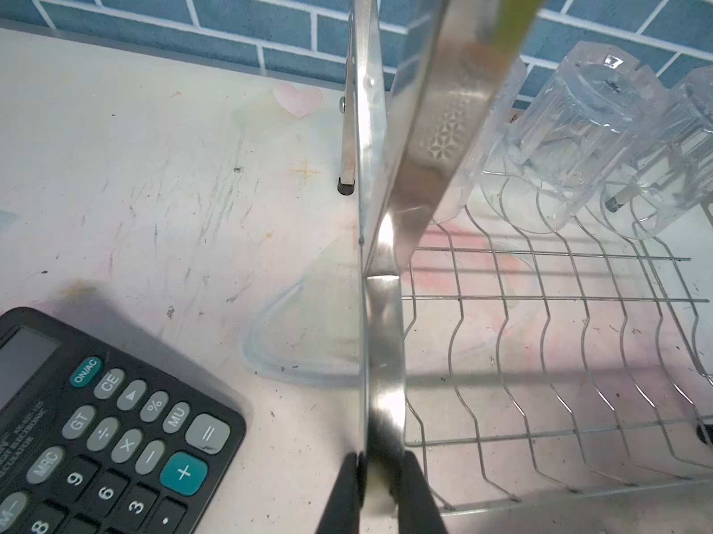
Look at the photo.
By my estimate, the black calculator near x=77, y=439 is 6.5 in from the camera.
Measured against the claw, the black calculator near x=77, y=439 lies left.
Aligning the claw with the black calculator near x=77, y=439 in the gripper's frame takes 6.5 in left and 2.2 in down.
